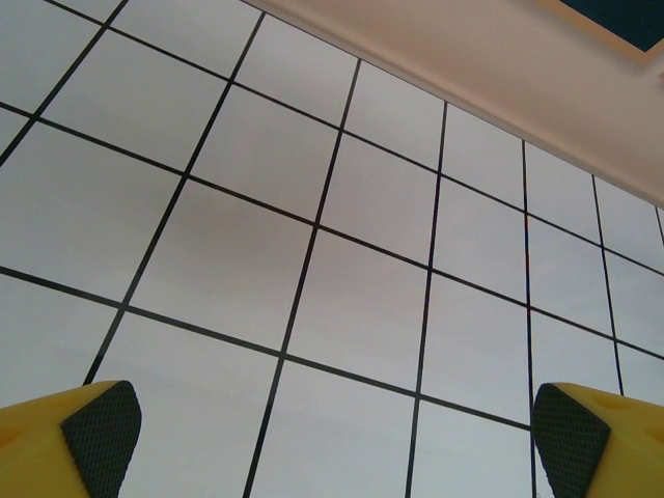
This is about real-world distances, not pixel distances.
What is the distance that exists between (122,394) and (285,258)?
20.3 centimetres

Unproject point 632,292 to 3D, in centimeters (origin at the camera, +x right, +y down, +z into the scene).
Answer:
(30.7, 4.1, 41.2)

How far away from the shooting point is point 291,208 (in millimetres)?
308

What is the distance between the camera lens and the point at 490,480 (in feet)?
0.912

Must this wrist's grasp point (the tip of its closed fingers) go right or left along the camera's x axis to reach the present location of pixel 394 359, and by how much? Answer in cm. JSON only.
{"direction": "right", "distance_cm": 4.4}

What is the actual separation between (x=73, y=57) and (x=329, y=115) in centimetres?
19.8

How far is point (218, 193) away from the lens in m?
0.292

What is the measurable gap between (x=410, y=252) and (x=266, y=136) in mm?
148

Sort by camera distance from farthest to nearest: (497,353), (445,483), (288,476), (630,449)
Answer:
(497,353)
(445,483)
(288,476)
(630,449)

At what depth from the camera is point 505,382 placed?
1.032ft

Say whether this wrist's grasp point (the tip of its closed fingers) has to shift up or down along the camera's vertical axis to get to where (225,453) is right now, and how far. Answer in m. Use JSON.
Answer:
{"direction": "down", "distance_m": 0.079}

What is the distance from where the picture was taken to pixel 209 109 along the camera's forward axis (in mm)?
317

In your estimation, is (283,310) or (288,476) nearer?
(288,476)

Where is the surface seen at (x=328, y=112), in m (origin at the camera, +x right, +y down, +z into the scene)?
(-0.002, -0.122, 0.361)

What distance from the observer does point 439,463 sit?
0.887 ft

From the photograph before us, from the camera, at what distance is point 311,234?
0.305 meters

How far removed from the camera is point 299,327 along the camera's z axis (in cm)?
27.4

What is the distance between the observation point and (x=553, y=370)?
336mm

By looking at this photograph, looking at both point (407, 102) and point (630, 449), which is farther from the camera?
point (407, 102)

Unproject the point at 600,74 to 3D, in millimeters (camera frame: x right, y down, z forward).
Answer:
(272, -178, 409)

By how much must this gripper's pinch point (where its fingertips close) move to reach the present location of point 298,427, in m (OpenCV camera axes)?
(-0.021, 0.073, 0.154)

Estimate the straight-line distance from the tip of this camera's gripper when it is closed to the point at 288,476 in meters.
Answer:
0.173

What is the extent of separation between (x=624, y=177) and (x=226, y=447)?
53.0cm

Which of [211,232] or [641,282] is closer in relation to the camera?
[211,232]

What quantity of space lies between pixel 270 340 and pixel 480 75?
1.171ft

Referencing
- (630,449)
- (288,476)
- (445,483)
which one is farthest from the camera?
(445,483)

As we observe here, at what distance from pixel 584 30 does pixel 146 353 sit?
0.455 m
